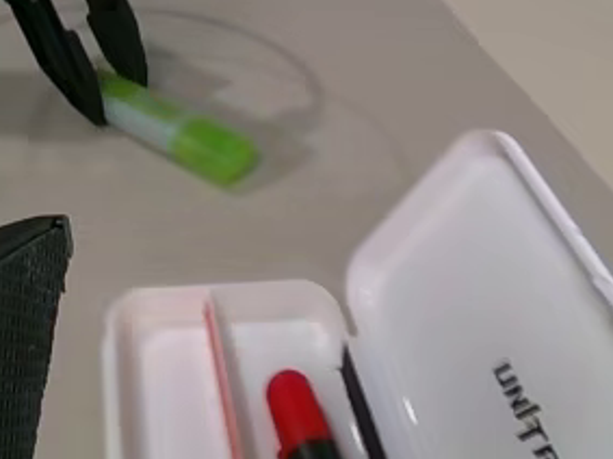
The camera sees the point at 217,120 at a depth of 44.3cm.
The estimated depth of the point at 594,429 from the camera is 22.6cm.
From the lens, the point at 401,282 is about 30.7cm away.
The point at 377,258 lies at roughly 32.0cm from the camera.
The distance from the camera to the point at 215,72 comes out to 47.9cm.
The estimated depth of the point at 81,146 from the camera is 41.0cm.
The z-distance from the camera to the point at 209,40 is 50.9cm.
